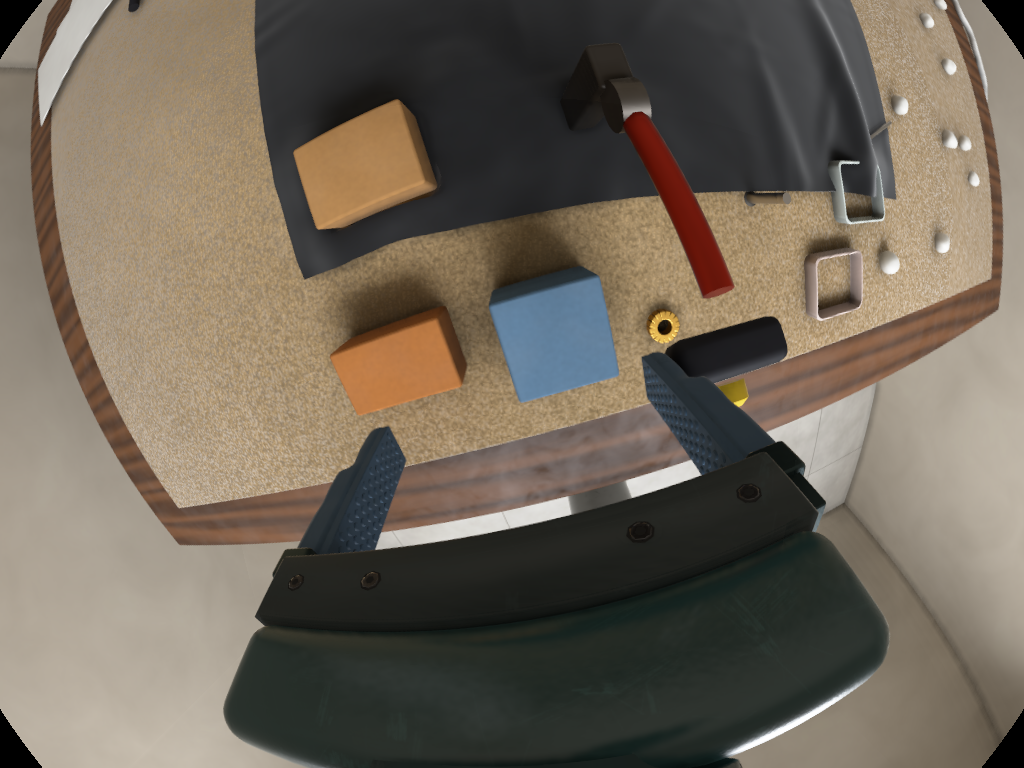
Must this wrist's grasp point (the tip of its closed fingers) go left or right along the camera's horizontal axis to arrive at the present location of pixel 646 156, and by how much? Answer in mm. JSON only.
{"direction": "right", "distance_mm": 62}

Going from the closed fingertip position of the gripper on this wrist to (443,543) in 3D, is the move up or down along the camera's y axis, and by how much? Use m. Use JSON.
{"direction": "down", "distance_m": 0.019}

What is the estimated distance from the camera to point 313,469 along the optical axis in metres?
0.378

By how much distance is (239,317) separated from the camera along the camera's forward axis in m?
0.300

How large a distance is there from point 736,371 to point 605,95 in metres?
0.159

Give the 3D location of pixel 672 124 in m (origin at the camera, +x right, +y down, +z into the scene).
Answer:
(0.136, -0.221, 0.235)

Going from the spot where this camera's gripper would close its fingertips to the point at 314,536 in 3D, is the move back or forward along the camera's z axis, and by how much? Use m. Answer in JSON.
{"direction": "back", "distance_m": 0.058}

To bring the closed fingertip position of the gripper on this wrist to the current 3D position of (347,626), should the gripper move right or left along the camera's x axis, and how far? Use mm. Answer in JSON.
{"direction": "left", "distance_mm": 31}

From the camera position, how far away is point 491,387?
1.106 ft

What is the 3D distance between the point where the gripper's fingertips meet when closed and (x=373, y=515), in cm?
7.1

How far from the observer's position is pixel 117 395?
0.334m

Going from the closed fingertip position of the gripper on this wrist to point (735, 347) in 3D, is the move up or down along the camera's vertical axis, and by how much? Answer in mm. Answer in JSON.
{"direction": "up", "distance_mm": 27}

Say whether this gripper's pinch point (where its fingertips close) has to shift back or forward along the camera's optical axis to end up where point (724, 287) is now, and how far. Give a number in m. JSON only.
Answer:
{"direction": "back", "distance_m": 0.021}

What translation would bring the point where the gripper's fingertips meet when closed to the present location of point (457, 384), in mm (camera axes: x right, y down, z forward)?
(-45, -11, 134)

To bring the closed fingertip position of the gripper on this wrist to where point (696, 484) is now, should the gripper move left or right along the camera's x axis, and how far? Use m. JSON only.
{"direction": "right", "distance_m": 0.032}

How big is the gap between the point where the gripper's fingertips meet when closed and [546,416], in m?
0.202

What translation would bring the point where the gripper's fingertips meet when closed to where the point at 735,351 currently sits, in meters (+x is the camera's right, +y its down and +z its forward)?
(0.093, -0.026, -0.018)

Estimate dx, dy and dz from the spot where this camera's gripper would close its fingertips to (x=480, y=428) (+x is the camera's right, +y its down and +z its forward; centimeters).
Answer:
(-3.3, 3.2, 20.3)
